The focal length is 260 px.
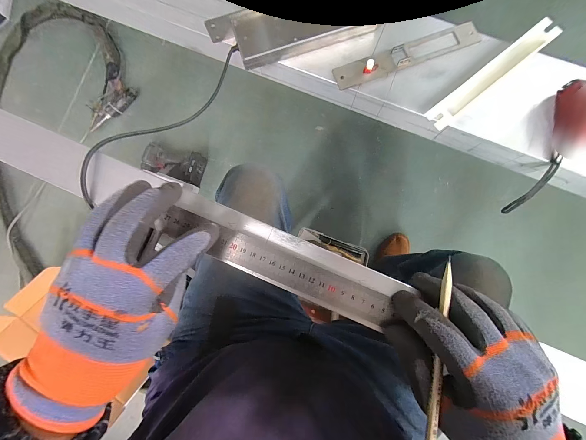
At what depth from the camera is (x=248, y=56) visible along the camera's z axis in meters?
0.349

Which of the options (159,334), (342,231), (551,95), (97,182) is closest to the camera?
(159,334)

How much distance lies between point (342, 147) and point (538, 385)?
875mm

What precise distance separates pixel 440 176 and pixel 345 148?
0.367 metres

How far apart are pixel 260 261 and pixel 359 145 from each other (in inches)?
32.39

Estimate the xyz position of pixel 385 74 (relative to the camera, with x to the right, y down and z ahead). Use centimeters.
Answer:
(13.3, -21.0, 36.7)

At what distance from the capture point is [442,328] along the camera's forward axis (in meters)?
0.190

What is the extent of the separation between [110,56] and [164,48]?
21.9 cm

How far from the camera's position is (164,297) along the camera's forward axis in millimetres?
214

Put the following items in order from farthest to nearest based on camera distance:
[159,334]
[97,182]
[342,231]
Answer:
[342,231] > [97,182] > [159,334]

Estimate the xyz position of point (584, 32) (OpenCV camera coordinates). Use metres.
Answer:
(1.134, -0.730, 0.992)

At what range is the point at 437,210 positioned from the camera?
948 mm

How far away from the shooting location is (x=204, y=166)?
96.6 cm

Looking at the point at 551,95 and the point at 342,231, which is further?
the point at 342,231

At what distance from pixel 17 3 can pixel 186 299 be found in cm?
145.8

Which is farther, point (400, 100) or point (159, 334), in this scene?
point (400, 100)

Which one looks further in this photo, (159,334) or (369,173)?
(369,173)

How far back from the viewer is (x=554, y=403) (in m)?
0.175

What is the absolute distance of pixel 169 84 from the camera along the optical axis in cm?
101.6

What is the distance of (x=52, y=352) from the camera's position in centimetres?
16.8

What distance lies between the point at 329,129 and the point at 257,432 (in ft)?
3.064

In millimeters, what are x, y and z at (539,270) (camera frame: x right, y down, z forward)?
(845, 171, 872)

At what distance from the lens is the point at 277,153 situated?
100.5cm
